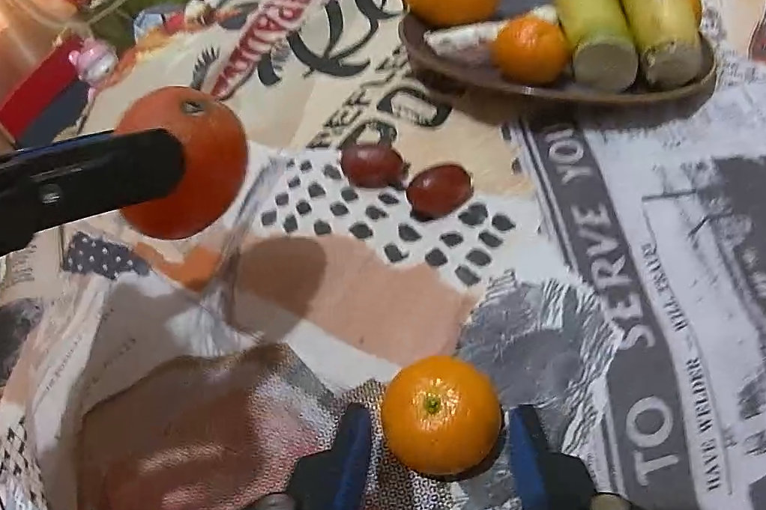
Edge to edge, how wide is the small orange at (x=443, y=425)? 3.2 centimeters.
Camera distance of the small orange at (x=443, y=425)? 11.6 centimeters.
